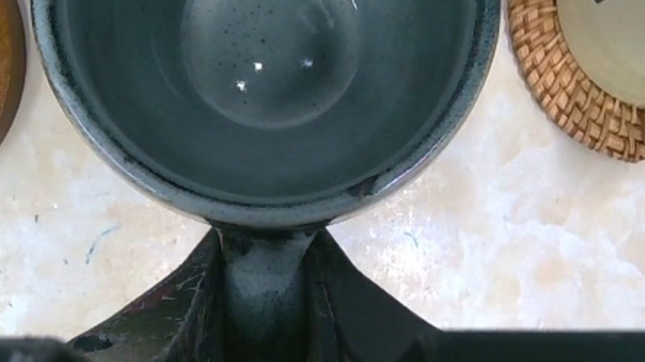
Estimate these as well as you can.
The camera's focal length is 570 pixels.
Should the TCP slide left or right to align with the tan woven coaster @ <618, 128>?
Right
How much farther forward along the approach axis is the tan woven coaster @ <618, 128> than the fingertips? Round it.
5 cm
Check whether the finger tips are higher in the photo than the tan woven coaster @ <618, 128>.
No
